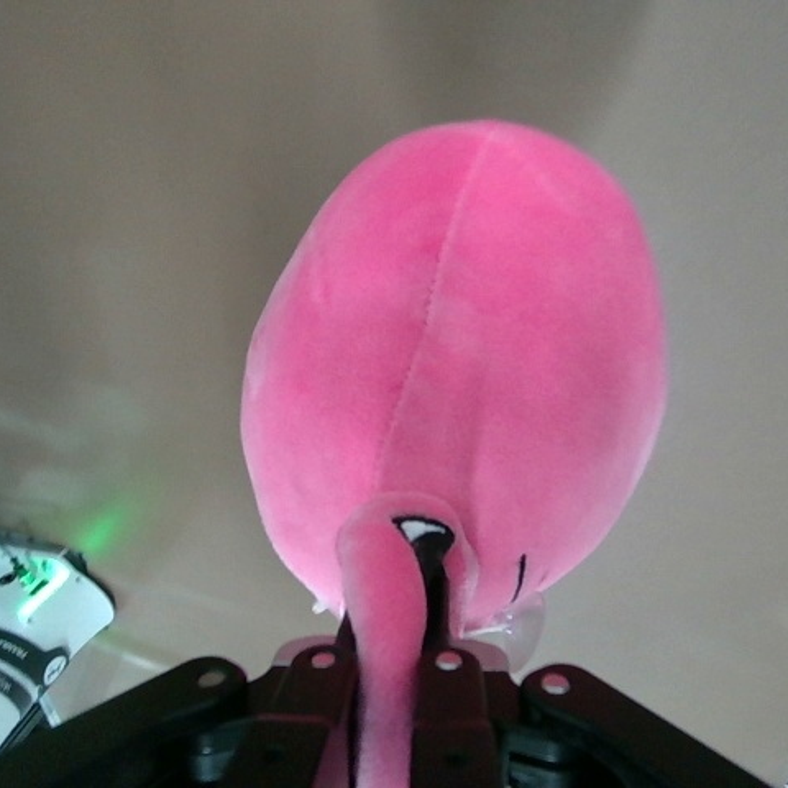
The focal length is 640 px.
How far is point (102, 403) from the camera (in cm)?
69.7
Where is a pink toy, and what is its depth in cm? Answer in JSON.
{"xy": [457, 370], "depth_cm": 15.4}
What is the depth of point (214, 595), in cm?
87.6
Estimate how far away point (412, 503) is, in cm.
13.5
